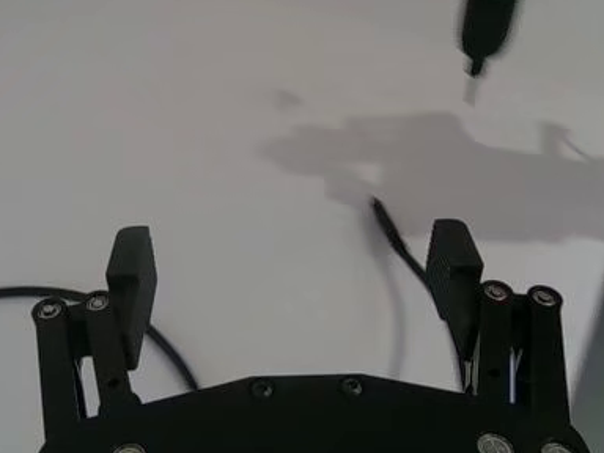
the depth at the spot at x=298, y=252? Answer: 31 cm
Please compute the straight-line distance between the spot at x=474, y=272 and the spot at x=101, y=76. Answer: 32 cm
Would the spot at x=384, y=327 be farther from the viewpoint than the spot at x=474, y=272? Answer: Yes
